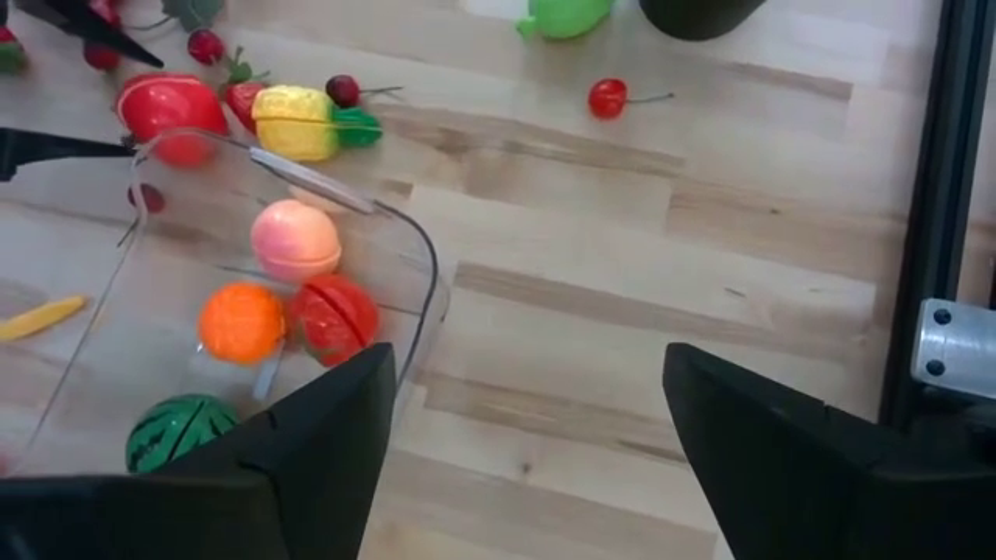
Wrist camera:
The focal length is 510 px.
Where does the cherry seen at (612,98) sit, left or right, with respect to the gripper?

right

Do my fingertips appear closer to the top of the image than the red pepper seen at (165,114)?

no

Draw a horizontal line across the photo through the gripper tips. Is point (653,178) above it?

yes

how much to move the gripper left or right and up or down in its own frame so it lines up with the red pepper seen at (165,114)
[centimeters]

left: 22.7 cm, up: 4.1 cm

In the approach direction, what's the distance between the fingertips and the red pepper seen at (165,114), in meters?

about 0.250 m

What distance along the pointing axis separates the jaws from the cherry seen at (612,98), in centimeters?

about 25.4 cm

